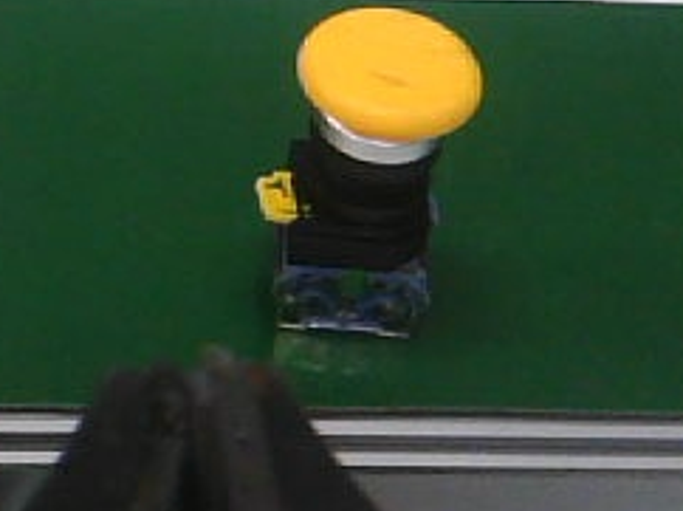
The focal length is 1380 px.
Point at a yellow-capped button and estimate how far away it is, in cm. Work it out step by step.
Pixel: (388, 74)
Opposite edges: (300, 74), (484, 74)
Apparent size = 484 - 300 = 184 px
Real size: about 3.9 cm
Distance = focal length * real size / apparent size = 1380 * 3.9 / 184 = 29.2 cm
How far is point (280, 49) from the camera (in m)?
0.399
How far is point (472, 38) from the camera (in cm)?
40.8
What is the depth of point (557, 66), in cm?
40.3
